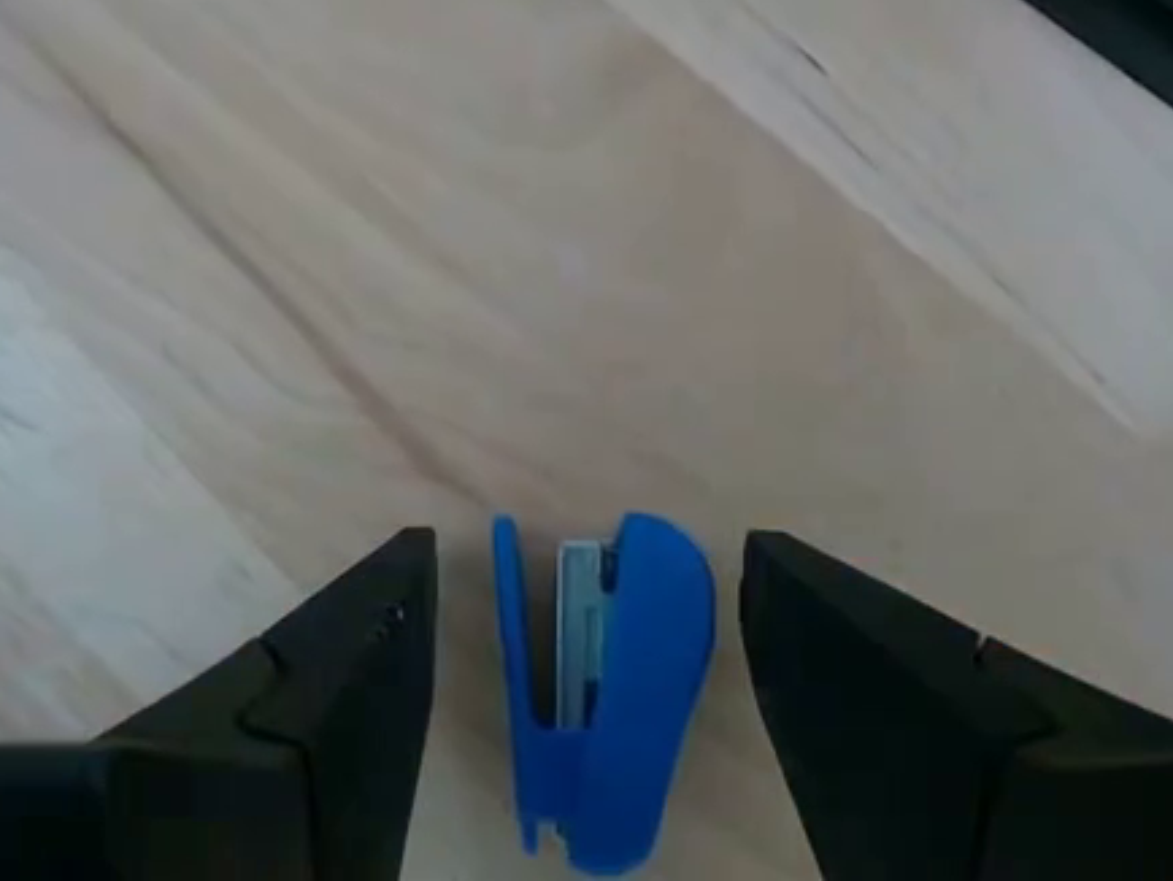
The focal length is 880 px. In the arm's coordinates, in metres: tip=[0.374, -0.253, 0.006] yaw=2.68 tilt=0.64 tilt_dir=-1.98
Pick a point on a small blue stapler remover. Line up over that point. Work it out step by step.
Small blue stapler remover: pixel (590, 679)
Spot straight below the gripper: (583, 556)
Error right in the picture ≈ 0.001 m
Error up in the picture ≈ -0.015 m
Picture right, in the arm's axes = (cos(yaw), sin(yaw)) = (cos(2.68), sin(2.68)) = (-0.895, 0.445)
Picture up, in the arm's axes = (-sin(yaw), cos(yaw)) = (-0.445, -0.895)
Move = error right · picture right + error up · picture up = 0.001 · (-0.895, 0.445) + (-0.015) · (-0.445, -0.895) = (0.006, 0.014) m
New position = tip + move = (0.374, -0.253) + (0.006, 0.014) = (0.380, -0.239) m
Distance to move = √(0.006² + 0.014²) = 0.015 m
Already lined up (within 0.02 m)? 0.015 < 0.02, so yes
